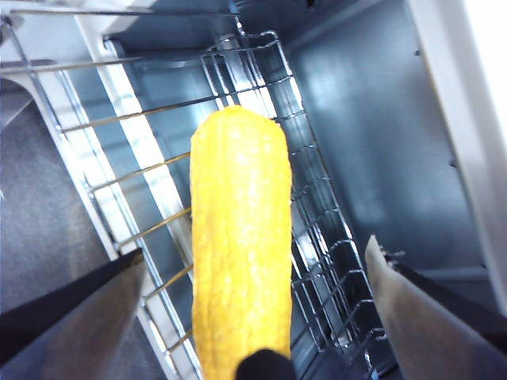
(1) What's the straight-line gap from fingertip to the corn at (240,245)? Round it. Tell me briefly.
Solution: The gap from the gripper tips to the corn at (240,245) is around 0.02 meters.
